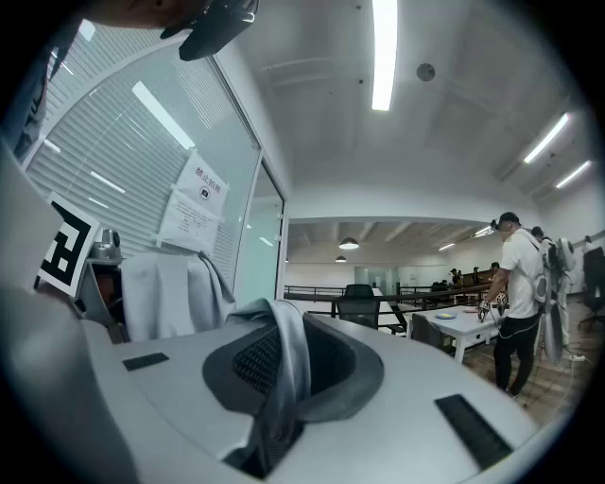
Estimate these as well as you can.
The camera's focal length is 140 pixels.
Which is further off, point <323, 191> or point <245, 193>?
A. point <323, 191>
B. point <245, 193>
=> A
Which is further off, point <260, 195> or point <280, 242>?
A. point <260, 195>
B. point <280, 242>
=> B
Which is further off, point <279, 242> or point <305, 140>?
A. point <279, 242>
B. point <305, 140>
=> B
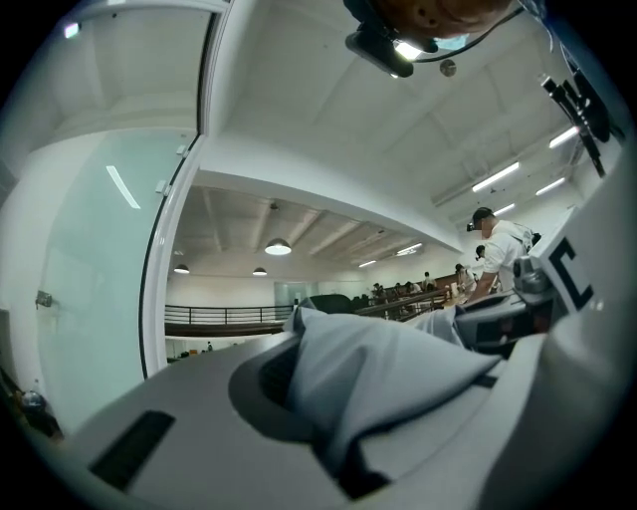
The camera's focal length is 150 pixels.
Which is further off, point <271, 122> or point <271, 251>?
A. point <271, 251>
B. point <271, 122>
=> A
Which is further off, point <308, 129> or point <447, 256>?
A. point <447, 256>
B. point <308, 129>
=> A
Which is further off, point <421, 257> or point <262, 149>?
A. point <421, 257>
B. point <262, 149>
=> A
